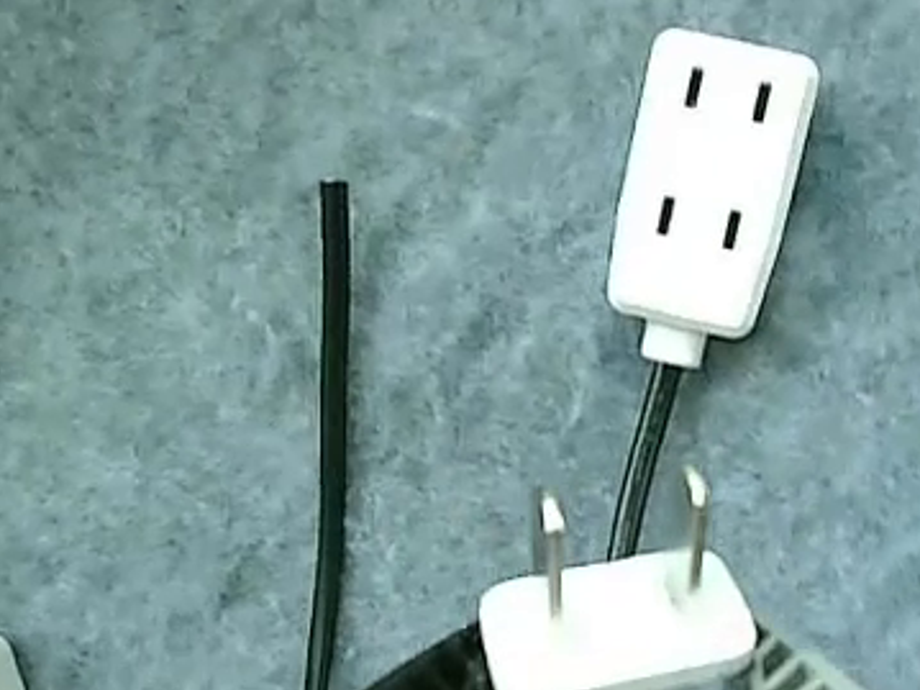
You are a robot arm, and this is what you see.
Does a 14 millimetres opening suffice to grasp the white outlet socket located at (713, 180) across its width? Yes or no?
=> no
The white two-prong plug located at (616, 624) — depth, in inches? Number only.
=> 4.4
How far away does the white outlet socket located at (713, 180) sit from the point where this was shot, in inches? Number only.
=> 8.0
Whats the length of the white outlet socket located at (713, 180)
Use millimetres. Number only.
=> 50
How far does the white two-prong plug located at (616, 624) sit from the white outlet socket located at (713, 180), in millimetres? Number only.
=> 115
